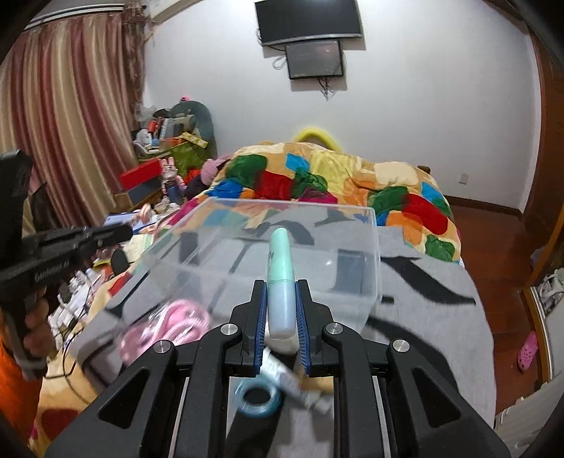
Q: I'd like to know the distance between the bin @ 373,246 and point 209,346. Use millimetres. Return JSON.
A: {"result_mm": 190}
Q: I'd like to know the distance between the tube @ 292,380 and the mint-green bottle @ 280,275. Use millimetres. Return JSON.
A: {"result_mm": 110}
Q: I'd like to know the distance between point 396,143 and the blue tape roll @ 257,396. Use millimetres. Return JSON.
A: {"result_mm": 1762}
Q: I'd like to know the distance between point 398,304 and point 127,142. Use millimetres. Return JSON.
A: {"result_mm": 2149}
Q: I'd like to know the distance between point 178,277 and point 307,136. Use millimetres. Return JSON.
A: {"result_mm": 1620}
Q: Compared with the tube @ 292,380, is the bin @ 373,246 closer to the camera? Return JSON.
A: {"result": false}
